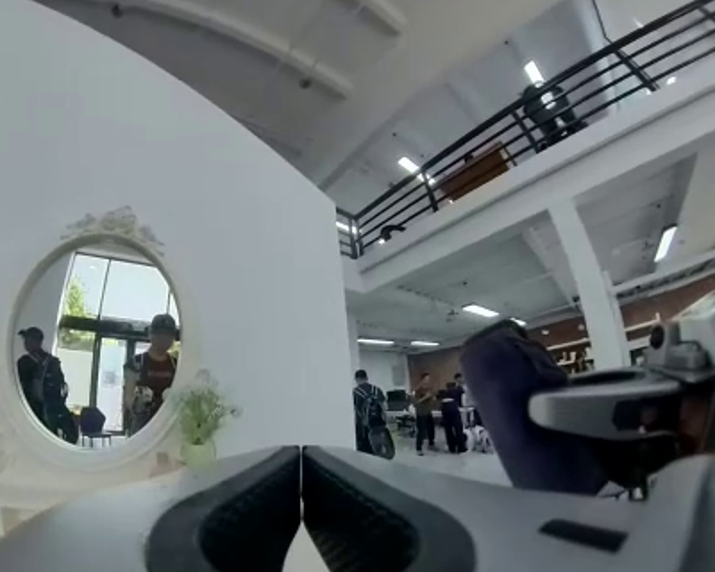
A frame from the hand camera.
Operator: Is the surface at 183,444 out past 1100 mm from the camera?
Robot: No.
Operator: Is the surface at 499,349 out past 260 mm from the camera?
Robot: No.
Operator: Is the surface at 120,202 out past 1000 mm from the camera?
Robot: No.
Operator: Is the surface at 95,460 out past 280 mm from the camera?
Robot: Yes.
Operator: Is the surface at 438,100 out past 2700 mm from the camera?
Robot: Yes.
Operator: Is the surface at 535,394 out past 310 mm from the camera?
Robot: No.
